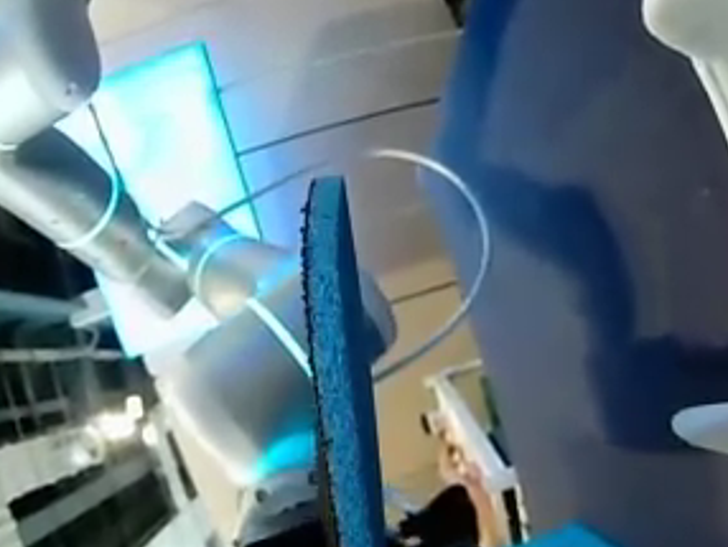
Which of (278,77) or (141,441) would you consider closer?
(278,77)

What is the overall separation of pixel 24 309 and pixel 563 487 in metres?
5.58

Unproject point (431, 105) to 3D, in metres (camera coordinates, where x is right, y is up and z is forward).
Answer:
(0.291, 0.748, 2.291)

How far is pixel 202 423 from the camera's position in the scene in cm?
35.4

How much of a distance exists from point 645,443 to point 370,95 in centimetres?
208.2

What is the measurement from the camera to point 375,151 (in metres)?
2.18

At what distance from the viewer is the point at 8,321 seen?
189.92 inches

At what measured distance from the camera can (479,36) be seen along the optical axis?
0.56 m

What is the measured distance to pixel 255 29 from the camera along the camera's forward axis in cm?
228.4

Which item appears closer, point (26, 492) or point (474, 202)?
point (474, 202)

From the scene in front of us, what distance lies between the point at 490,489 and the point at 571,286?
118.2 centimetres

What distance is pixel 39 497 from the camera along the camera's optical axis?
170.93 inches

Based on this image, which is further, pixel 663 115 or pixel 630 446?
pixel 630 446

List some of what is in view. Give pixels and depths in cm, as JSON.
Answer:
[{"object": "insole", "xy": [342, 390], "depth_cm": 8.4}]

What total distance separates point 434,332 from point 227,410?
6.542 ft

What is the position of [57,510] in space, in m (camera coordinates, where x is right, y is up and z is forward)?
(-3.165, -2.291, 4.449)

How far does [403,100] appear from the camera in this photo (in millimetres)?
2284

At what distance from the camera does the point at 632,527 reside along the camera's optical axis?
479mm
